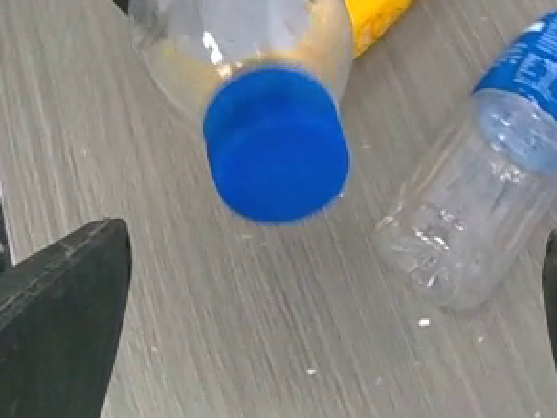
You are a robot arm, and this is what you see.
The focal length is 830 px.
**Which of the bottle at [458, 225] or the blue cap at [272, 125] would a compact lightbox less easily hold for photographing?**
the bottle

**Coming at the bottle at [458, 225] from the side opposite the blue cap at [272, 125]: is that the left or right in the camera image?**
right

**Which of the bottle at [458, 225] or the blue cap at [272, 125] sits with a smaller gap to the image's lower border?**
the bottle

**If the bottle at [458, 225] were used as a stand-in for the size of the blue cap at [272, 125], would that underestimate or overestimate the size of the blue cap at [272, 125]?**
overestimate

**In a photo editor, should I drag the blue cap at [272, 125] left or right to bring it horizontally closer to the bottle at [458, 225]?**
right

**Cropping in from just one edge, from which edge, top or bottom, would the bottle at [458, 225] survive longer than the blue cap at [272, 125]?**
top

